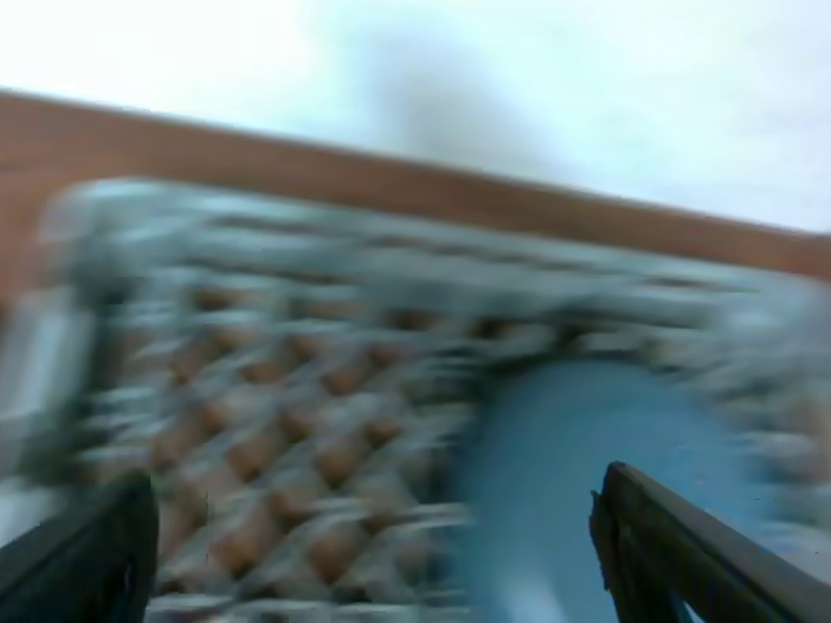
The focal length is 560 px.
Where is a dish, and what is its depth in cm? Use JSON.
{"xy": [579, 468], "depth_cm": 30.1}
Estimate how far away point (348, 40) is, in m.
0.351
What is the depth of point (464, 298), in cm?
37.2
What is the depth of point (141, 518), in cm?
8.9
